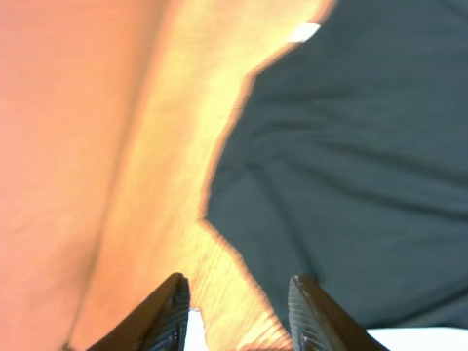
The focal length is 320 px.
The horizontal offset in the image from the tool tip to the black garment at x=382, y=184 is 13.9cm to the right.
The gripper's remaining advance to be level with the black garment at x=382, y=184 is 20.5cm.
